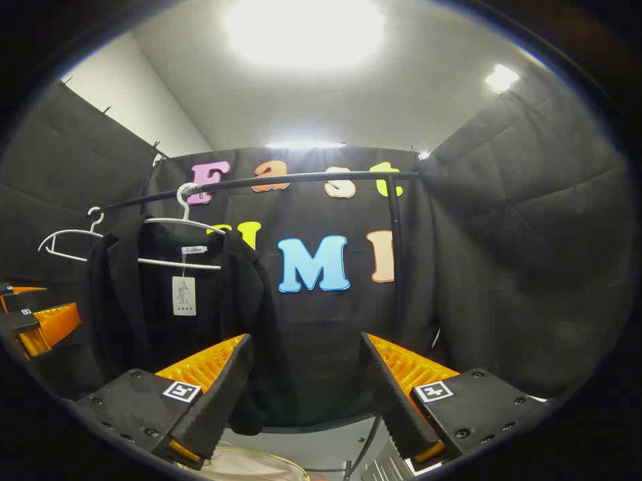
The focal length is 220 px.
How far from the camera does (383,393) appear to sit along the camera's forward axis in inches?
3.16

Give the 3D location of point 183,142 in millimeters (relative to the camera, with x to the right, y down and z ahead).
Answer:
(-1723, -1442, 2064)

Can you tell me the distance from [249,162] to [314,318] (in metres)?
1.083

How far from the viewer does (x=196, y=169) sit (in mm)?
1154

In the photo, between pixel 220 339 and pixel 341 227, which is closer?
pixel 220 339

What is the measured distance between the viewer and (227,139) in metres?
2.577

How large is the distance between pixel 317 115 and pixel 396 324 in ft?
8.977

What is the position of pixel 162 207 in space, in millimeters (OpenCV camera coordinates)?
(-942, -234, 1021)

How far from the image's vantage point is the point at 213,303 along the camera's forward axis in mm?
392

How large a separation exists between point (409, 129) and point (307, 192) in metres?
2.272

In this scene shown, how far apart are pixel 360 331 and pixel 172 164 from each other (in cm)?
165.6

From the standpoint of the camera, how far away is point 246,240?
104.9 cm

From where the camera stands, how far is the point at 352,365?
2.914ft

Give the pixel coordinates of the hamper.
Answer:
[252,467]

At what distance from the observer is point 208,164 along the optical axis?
117.2cm

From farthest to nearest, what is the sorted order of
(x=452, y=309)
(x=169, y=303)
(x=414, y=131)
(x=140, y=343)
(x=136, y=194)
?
(x=414, y=131)
(x=136, y=194)
(x=452, y=309)
(x=169, y=303)
(x=140, y=343)

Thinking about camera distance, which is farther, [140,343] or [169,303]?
[169,303]

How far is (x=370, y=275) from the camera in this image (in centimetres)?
102.0
